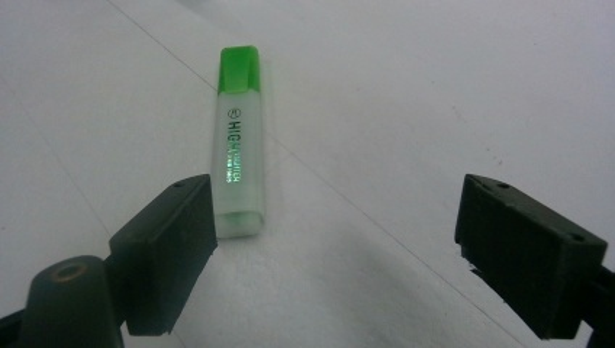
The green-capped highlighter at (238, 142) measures 23 mm across.
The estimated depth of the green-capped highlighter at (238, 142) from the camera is 156 mm.
